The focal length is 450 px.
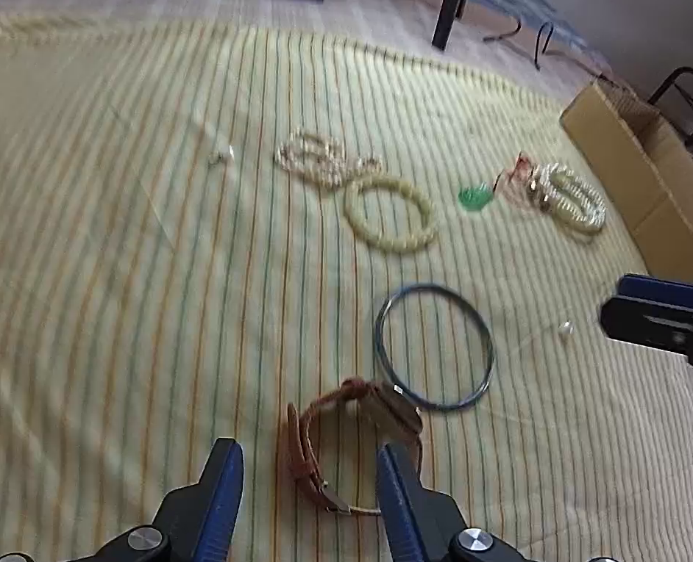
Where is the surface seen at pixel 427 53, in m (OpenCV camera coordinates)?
(0.085, -0.233, 0.416)

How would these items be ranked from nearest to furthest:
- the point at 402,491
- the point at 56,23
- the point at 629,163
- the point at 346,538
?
the point at 402,491 < the point at 346,538 < the point at 56,23 < the point at 629,163

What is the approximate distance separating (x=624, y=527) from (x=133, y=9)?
54.1 cm

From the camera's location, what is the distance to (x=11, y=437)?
139mm

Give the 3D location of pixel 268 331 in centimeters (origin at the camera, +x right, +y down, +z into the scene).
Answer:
(-3.5, 2.3, 20.4)

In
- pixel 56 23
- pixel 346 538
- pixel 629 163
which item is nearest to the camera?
pixel 346 538

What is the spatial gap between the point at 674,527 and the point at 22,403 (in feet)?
1.307

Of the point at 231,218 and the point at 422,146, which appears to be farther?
the point at 422,146

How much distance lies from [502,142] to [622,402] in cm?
22.7

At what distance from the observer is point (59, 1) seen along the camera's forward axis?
306 mm

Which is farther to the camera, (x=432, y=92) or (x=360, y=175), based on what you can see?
(x=432, y=92)

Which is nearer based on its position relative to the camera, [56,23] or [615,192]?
[56,23]

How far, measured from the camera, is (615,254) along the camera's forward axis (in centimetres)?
33.7

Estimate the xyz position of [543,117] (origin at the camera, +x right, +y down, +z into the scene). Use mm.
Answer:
(204, -173, 418)

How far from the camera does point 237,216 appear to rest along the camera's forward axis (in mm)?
229

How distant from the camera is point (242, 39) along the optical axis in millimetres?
322

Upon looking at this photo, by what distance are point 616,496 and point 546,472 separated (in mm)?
64

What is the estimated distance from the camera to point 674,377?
293 mm

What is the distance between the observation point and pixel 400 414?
184 mm

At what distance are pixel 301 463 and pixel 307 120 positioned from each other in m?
0.218

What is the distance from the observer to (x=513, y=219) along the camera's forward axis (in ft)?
1.001

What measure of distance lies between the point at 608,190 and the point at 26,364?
18.43 inches

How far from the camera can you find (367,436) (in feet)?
0.639
